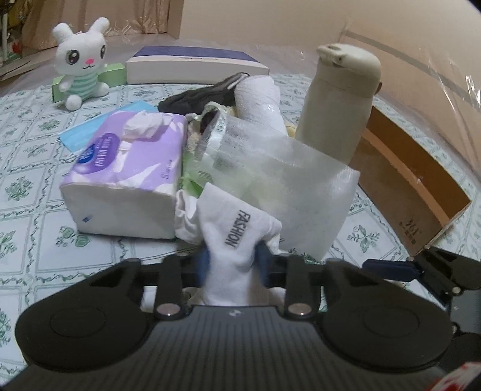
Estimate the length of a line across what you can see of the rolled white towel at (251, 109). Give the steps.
Physical size ≈ 5.2 cm
Edge pixels: (236, 112), (279, 104)
Size in the image = √((279 − 236)² + (112 − 104)²) = 44 px
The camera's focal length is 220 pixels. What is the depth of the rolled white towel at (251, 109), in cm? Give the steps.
Depth = focal length × physical size / size in the image = 220 × 5.2 / 44 = 26.0 cm
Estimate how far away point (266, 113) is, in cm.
23.7
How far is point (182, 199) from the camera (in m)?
0.167
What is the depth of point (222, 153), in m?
0.186
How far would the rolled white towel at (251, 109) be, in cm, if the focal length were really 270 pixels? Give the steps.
Depth = focal length × physical size / size in the image = 270 × 5.2 / 44 = 31.9 cm
